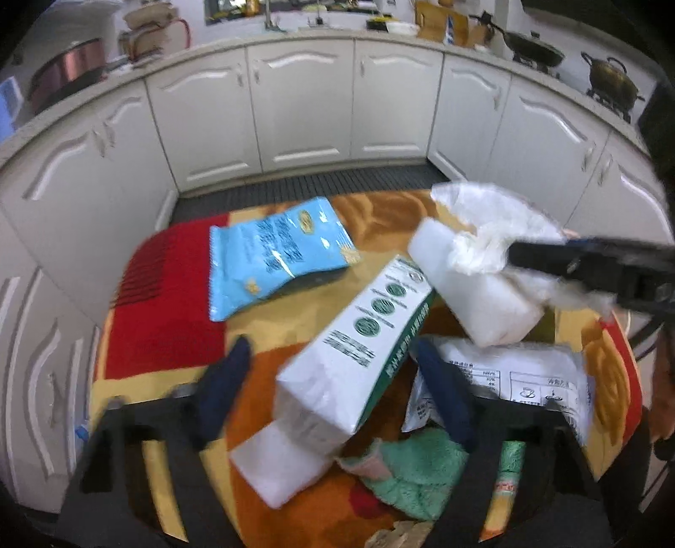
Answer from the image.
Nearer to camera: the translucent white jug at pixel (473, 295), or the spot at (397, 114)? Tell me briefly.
the translucent white jug at pixel (473, 295)
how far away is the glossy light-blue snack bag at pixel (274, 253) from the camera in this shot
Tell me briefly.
I'd estimate 17.7 cm.
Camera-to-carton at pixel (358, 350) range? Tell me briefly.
Looks like 10.2 cm.
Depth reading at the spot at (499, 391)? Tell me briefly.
The camera is 9.7 cm from the spot at (499, 391).
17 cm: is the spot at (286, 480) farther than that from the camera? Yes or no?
No
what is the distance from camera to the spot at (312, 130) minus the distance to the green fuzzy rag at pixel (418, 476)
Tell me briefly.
98.9 cm behind.
